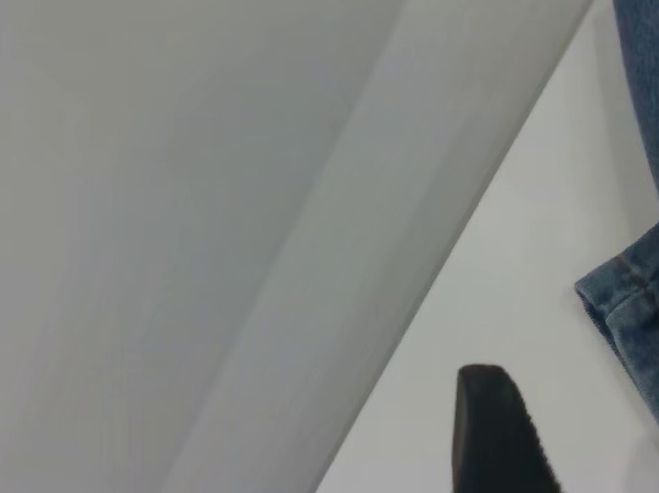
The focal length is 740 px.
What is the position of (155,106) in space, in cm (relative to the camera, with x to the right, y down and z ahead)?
(-6.4, -5.2, 27.8)

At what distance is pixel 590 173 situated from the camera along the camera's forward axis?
26.9 cm

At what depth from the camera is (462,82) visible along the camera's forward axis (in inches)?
12.17

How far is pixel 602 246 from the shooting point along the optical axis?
0.852ft

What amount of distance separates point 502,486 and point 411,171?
234 millimetres

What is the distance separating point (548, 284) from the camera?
0.27m

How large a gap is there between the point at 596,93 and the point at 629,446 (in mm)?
125

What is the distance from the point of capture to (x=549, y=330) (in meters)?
0.27

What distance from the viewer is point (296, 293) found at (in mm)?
329

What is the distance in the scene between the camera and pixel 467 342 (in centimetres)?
28.2

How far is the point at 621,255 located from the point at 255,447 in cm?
17.6

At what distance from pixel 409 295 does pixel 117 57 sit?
14.3cm

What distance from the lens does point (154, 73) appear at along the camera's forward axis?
271 mm

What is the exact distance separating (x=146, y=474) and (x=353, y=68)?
20.5 cm

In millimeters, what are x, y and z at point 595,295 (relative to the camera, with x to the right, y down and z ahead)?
(88, 16, 247)

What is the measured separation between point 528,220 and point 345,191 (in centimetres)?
8.2

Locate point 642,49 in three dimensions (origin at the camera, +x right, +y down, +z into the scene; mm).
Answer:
(95, -60, 230)

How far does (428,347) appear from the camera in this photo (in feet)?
0.96
